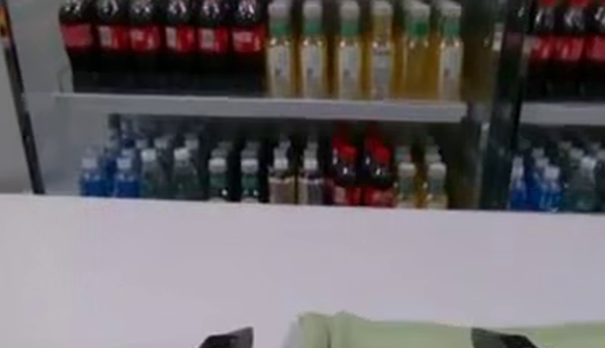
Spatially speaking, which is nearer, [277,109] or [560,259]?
[560,259]

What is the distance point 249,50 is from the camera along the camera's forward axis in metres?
1.153

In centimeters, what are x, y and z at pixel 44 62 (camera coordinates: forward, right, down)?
(120.1, -55.8, -24.0)

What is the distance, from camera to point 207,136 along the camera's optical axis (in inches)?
54.49

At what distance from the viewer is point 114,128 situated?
4.696 ft

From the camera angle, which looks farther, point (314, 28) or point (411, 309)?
point (314, 28)

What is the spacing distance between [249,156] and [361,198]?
0.284 m

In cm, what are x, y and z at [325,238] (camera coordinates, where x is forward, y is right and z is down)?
(43.4, 2.0, 5.3)

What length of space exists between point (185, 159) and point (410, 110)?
0.516 metres

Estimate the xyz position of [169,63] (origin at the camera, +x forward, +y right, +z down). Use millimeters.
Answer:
(1176, -284, -234)

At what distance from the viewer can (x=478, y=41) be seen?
3.560 feet

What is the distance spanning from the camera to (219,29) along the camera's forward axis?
3.743 ft

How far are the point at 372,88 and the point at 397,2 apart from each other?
209mm

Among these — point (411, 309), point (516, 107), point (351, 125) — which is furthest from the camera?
point (351, 125)

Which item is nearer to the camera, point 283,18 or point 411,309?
point 411,309

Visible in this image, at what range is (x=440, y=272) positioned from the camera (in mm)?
390

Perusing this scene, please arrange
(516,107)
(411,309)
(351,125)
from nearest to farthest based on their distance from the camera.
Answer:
(411,309)
(516,107)
(351,125)

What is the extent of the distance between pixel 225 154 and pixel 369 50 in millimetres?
420

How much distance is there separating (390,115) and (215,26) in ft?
1.359

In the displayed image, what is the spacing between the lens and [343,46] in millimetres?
1140

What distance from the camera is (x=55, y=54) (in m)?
1.210

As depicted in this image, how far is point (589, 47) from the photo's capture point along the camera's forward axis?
3.681 ft

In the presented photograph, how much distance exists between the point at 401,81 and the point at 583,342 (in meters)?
0.908
